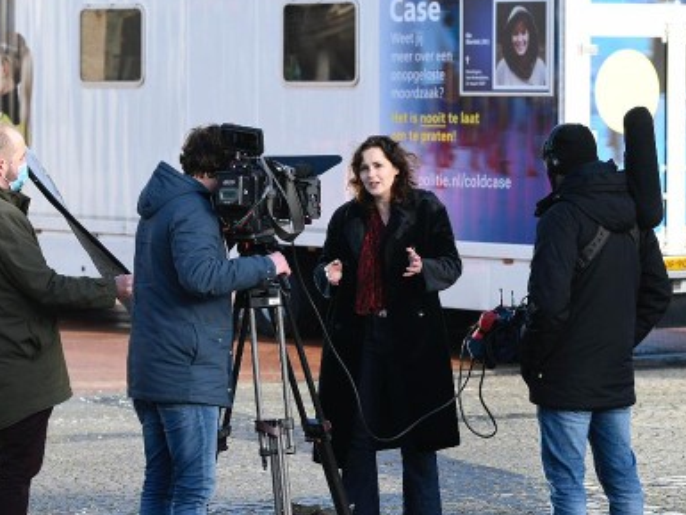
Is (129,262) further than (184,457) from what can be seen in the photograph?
Yes

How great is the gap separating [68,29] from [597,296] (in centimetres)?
1284

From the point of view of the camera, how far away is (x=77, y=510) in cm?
1097

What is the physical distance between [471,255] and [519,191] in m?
0.67

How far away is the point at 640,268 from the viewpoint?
8705 millimetres

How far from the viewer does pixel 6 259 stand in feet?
28.8

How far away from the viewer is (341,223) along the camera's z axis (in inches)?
368

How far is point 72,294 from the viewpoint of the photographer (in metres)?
8.74

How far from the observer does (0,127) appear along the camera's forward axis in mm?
8976

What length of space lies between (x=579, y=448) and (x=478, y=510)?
248cm

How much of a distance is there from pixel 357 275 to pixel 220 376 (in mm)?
1160

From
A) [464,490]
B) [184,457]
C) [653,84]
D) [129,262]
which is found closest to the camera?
[184,457]

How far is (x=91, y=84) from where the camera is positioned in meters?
20.6

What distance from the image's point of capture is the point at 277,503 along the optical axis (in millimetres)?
8145

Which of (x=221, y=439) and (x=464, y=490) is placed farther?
(x=464, y=490)

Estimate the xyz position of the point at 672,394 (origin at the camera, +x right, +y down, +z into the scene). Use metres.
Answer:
(2.06, 0.86, 15.58)

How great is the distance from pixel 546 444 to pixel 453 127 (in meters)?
9.13

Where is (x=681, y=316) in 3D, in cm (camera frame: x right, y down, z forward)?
(237, 41, 1741)

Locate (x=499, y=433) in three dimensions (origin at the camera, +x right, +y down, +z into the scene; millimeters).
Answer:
(858, 965, 13647)

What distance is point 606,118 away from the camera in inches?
666

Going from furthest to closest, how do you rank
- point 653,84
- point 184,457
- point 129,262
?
1. point 129,262
2. point 653,84
3. point 184,457

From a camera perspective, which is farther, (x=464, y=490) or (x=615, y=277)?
(x=464, y=490)

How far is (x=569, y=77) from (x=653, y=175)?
325 inches
